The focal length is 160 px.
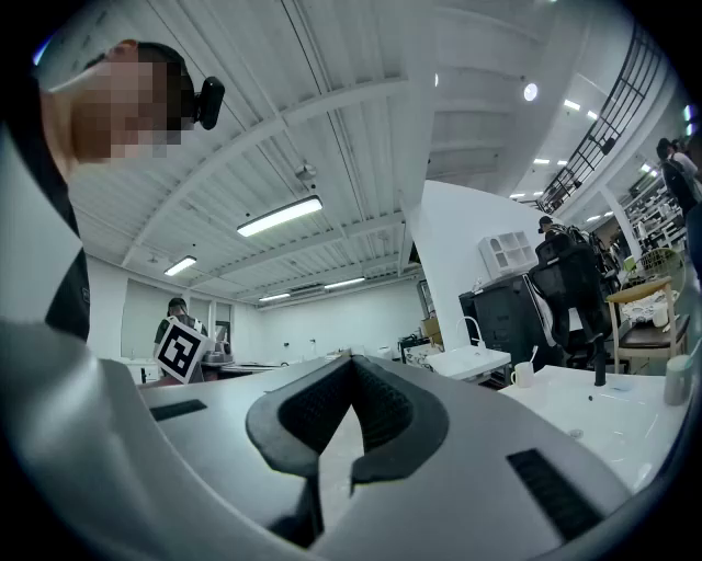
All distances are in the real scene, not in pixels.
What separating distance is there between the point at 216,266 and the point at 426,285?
15.752ft

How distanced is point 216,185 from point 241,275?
2.82m

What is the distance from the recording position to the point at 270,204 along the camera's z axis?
2010 millimetres

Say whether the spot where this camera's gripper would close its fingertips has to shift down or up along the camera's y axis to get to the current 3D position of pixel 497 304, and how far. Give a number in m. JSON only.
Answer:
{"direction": "down", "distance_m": 0.225}

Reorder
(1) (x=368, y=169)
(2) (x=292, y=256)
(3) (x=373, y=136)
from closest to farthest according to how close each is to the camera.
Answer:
(3) (x=373, y=136) < (1) (x=368, y=169) < (2) (x=292, y=256)

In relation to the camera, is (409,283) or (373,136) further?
(409,283)

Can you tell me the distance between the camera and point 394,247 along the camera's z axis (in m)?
3.94

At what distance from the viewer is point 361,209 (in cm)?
248.2

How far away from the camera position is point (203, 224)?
1.94 metres

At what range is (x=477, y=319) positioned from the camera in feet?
5.07

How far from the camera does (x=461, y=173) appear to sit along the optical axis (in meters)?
5.29

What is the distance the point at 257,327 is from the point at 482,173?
34.503 ft

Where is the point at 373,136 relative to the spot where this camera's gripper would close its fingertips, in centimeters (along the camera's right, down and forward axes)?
(21.5, -145.7, 129.0)

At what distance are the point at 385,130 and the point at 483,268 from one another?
2635 millimetres

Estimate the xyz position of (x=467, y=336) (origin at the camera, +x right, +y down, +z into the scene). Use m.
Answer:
(1.232, 0.672, 1.517)

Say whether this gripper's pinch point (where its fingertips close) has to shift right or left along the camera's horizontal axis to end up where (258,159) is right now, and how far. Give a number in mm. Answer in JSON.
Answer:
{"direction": "left", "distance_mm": 965}

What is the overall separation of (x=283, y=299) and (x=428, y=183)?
5.35m

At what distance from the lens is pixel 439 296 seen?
1.79 m

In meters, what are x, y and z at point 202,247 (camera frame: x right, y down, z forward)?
(-2.757, -0.503, 2.410)

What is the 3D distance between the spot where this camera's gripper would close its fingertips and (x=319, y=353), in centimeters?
558.6

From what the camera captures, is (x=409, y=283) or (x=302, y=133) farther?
(x=409, y=283)

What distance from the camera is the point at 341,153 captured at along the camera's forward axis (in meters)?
1.56

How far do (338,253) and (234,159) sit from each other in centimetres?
273.2

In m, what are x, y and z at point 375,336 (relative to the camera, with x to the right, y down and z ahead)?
(0.701, 1.936, 4.934)

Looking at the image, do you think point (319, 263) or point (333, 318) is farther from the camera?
point (333, 318)

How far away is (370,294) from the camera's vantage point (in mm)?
5351

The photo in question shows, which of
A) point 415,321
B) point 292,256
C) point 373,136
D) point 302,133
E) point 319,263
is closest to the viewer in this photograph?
point 302,133
